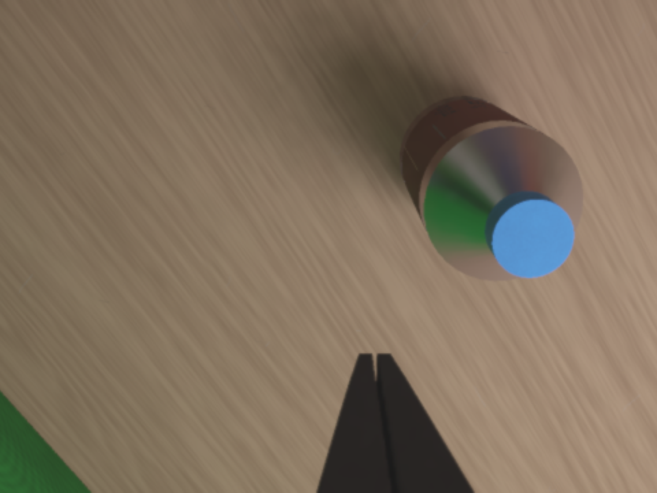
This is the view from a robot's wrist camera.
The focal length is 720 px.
Is pixel (270, 30) set back farther from the camera than the bottle seen at (490, 189)?
1. Yes
2. No
1. Yes
Between pixel (423, 351) and the bottle seen at (490, 189), how far is it?
1. 7.3 inches
2. 14.7 inches
3. 3.6 inches
4. 29.8 inches
1. 7.3 inches
Farther one, pixel (377, 128) or pixel (527, 212)?
1. pixel (527, 212)
2. pixel (377, 128)
2. pixel (377, 128)
Determine whether pixel (650, 51) or pixel (221, 445) is closer to the camera.
1. pixel (221, 445)
2. pixel (650, 51)
2. pixel (650, 51)
Is pixel (423, 351) more than 40 inches from where the picture was taken?
1. Yes
2. No
2. No
